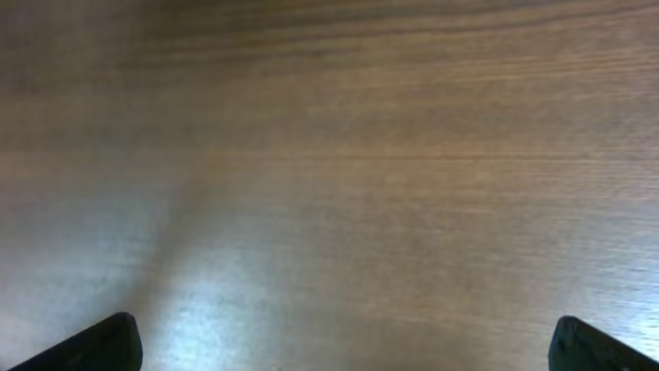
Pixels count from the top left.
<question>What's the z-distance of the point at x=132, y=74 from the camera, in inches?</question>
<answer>I'd estimate 13.4 in.</answer>
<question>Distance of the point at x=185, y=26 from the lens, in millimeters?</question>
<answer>Somewhere near 315 mm.</answer>
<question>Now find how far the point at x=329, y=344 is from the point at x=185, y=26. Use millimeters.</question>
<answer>About 256 mm, straight-line.</answer>
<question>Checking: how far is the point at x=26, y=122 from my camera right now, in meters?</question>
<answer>Its depth is about 0.397 m.</answer>
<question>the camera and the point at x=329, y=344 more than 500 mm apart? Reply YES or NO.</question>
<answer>NO</answer>
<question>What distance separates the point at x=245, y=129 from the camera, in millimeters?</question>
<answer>The depth is 309 mm.</answer>
